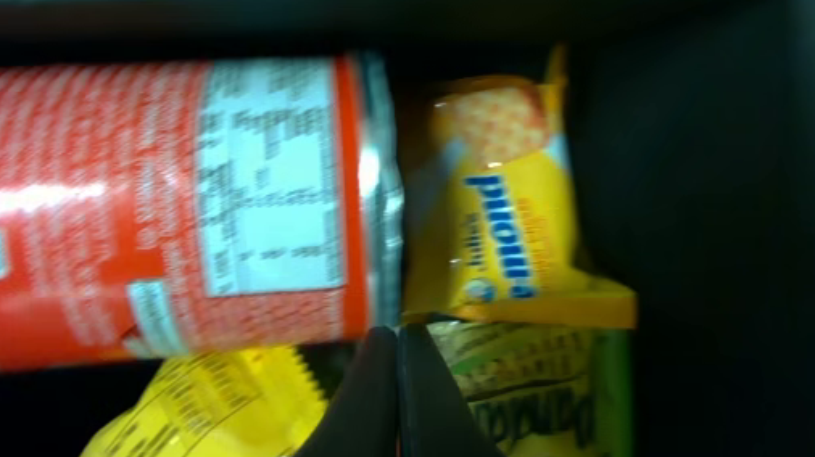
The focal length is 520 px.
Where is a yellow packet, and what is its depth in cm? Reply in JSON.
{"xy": [482, 135], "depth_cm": 13.6}
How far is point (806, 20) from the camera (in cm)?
8.1
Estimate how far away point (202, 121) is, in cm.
9.5
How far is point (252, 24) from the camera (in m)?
0.103
